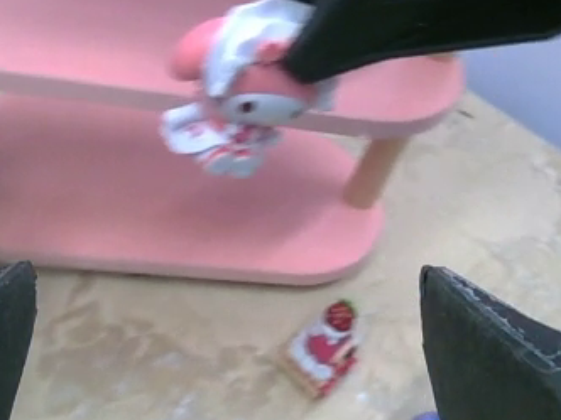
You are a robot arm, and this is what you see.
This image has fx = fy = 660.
depth from camera for the spot at pixel (212, 218)
A) 32.9 cm
B) 20.1 cm
C) 53.8 cm
D) 12.3 cm
-> C)
depth from camera for the spot at pixel (396, 150)
A) 95.0 cm
B) 30.6 cm
C) 53.9 cm
D) 17.4 cm
-> C)
depth from camera for the spot at pixel (279, 213)
A) 34.8 cm
B) 56.0 cm
-> B)
depth from camera for the spot at pixel (108, 115)
A) 58.2 cm
B) 29.9 cm
-> A)
depth from camera for the spot at pixel (137, 284)
A) 51.2 cm
B) 29.2 cm
-> A)
depth from camera for the spot at pixel (213, 287)
A) 52.9 cm
B) 153.2 cm
C) 31.0 cm
D) 90.0 cm
-> A)
